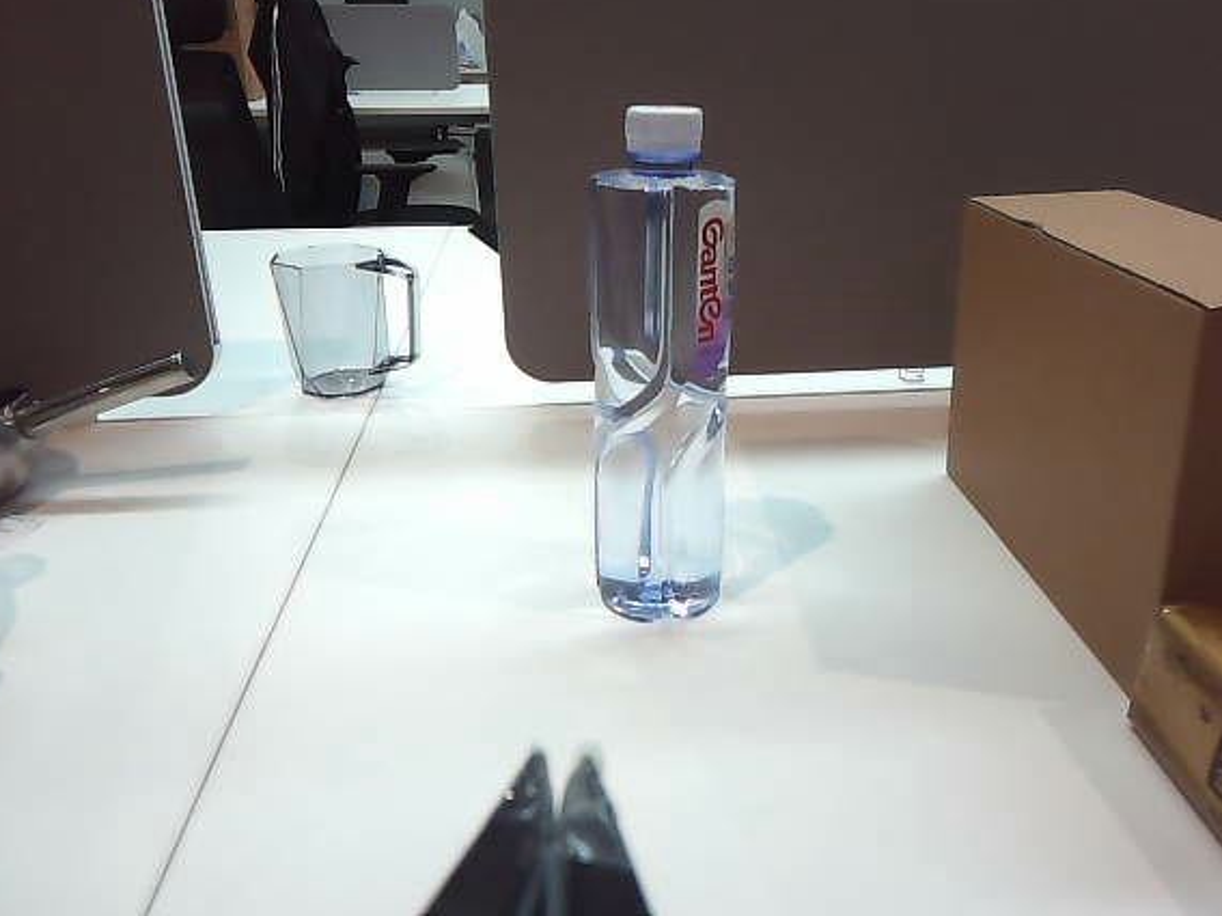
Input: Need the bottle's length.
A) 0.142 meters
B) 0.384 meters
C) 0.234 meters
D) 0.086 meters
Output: C)
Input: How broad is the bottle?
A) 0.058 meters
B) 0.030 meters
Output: A)
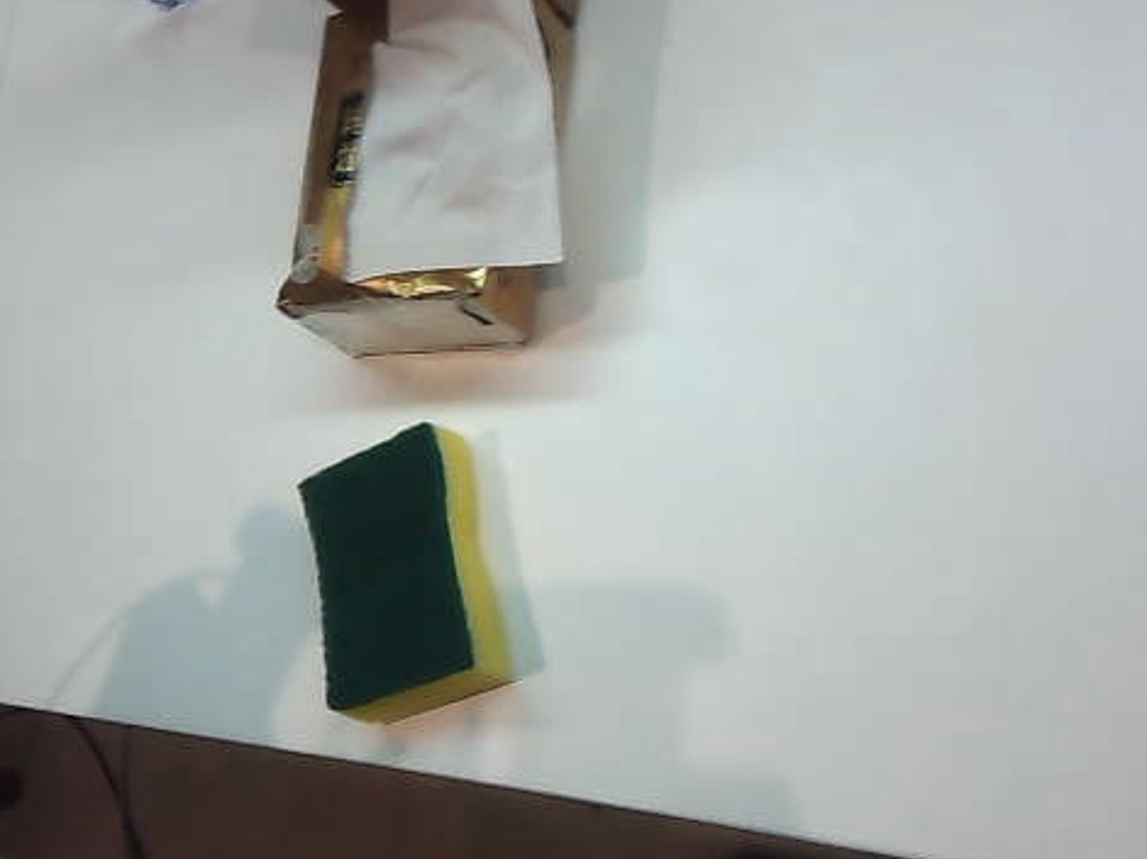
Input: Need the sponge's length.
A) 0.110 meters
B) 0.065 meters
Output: A)
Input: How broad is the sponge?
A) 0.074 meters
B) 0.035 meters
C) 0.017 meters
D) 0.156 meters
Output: A)
